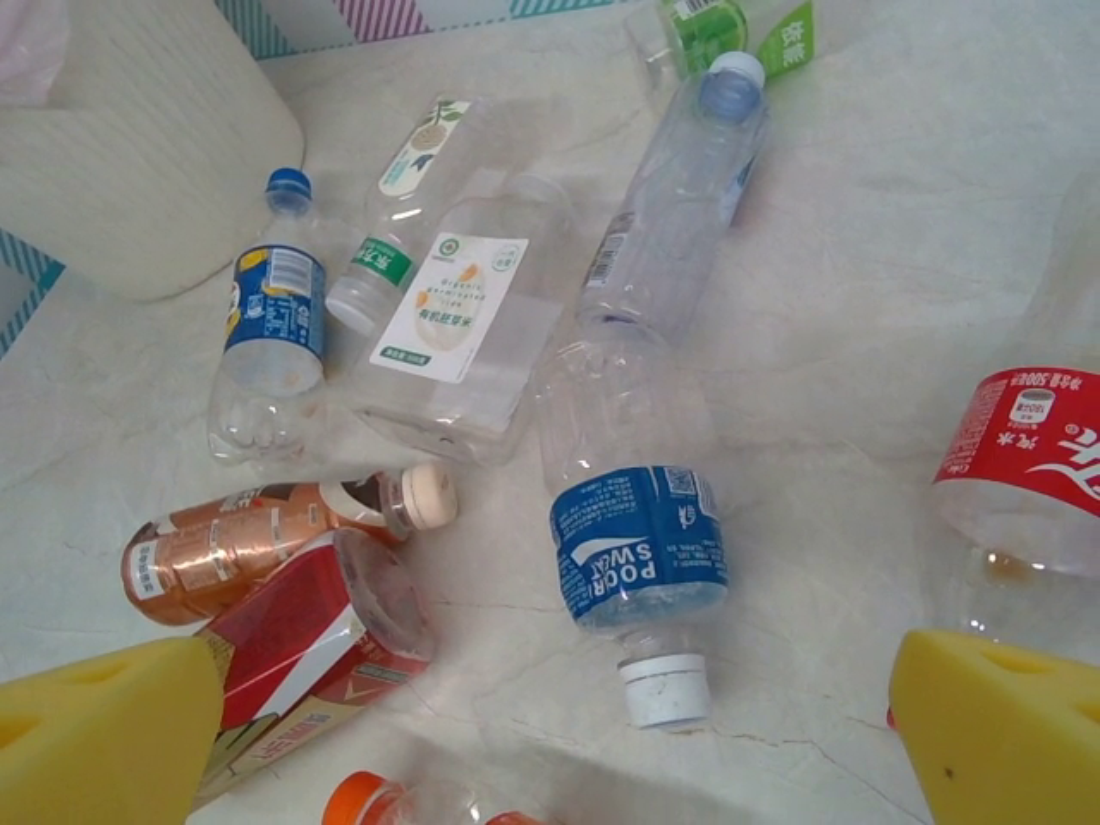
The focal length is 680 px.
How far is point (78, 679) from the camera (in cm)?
7.7
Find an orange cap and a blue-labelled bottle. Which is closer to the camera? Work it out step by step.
Orange cap: at (365, 798), depth ≈ 26.1 cm
Blue-labelled bottle: at (265, 408), depth ≈ 36.5 cm
Compare the depths: 26.1 < 36.5
Closer: orange cap
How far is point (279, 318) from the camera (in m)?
0.395
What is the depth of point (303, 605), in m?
0.278
